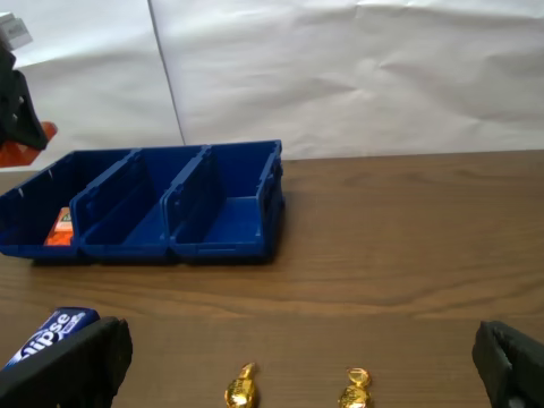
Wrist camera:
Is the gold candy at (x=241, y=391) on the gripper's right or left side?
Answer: left
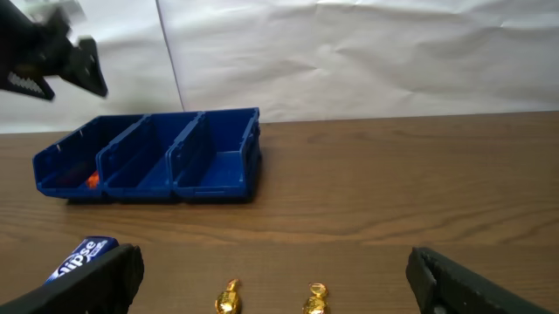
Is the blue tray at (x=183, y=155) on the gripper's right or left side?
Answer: left
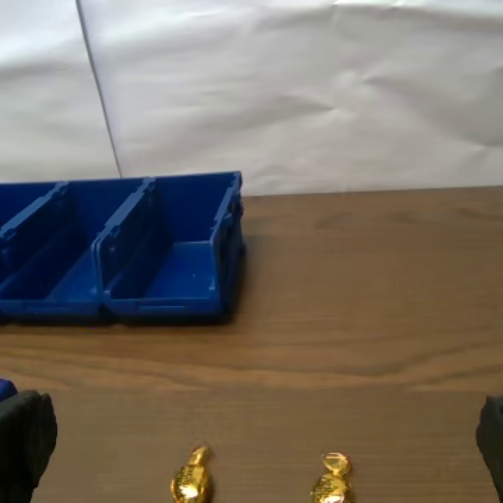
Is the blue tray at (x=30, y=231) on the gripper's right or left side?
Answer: left
